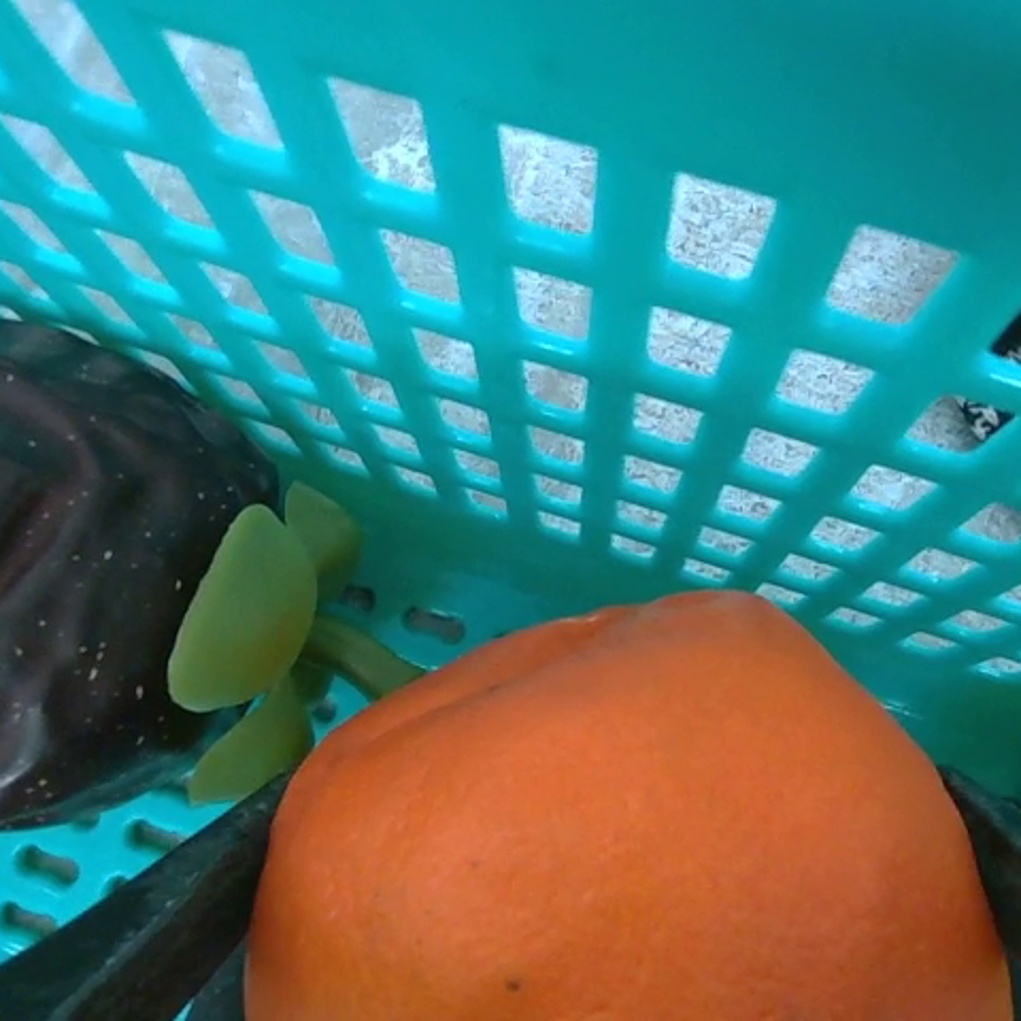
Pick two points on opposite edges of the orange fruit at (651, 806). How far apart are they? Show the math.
True span ~ 6.2 cm
Edges: (281, 806), (953, 806)
Span in the image = 953 - 281 = 672 px
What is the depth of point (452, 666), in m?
0.091
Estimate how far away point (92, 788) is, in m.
0.085
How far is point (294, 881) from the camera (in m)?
0.070
